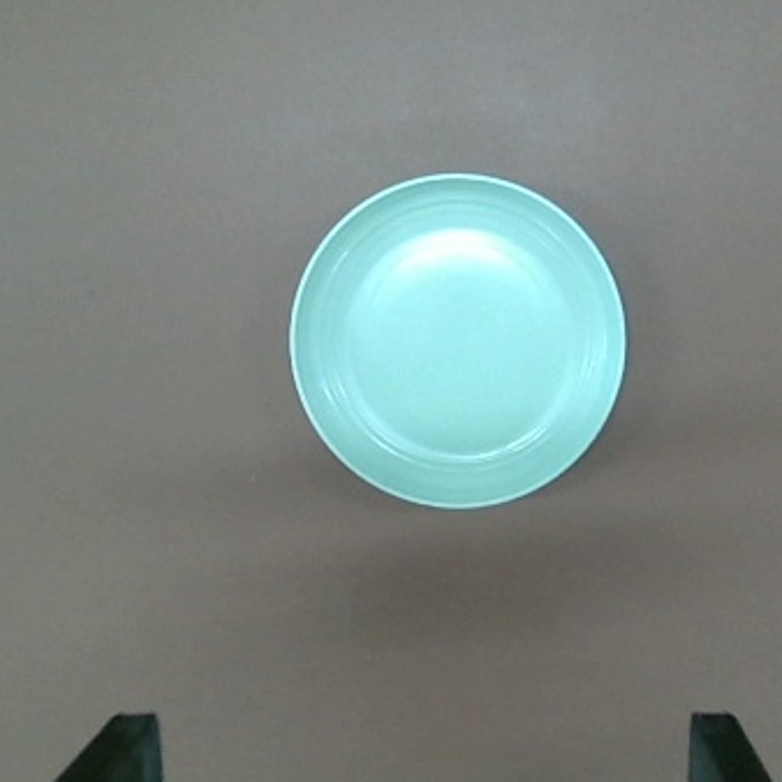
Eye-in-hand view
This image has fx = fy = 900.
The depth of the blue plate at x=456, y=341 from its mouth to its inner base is 19 mm.
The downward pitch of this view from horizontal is 80°.
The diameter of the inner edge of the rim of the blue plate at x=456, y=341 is 186 mm.
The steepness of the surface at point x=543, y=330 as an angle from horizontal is 2°.
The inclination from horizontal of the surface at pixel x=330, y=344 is 33°.
